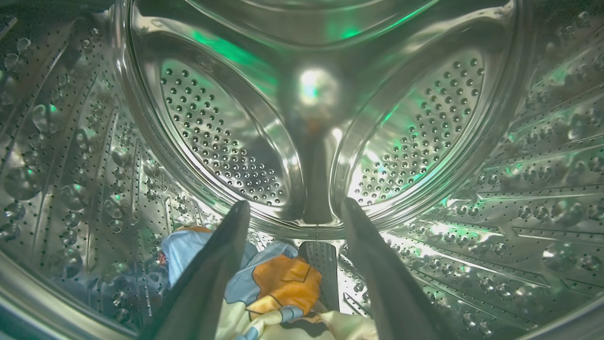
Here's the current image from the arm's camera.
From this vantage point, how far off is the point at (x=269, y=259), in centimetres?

24.0

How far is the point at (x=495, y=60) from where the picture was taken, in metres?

0.255

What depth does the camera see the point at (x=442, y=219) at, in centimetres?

31.4

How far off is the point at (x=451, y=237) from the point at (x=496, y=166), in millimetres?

103

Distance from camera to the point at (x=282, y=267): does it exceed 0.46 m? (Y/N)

N

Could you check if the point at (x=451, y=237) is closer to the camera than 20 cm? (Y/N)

N

